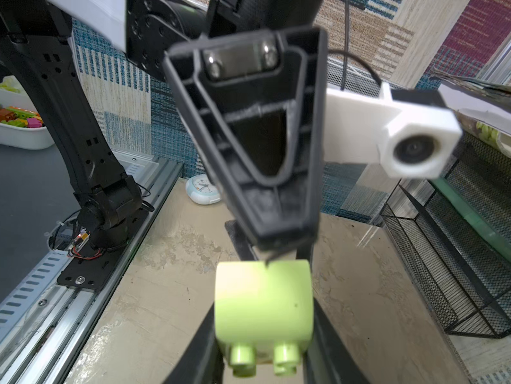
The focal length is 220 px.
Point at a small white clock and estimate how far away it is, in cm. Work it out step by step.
Pixel: (201, 192)
Endpoints: (191, 177), (211, 204)
Size in pixels = √((211 - 191)² + (204 - 177)²) = 34 px
Real size ≈ 9.9 cm
Depth = focal length · real size / size in pixels = 220 · 9.9 / 34 = 64.1 cm
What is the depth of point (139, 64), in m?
0.194
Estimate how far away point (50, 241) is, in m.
0.410
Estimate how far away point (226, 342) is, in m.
0.072
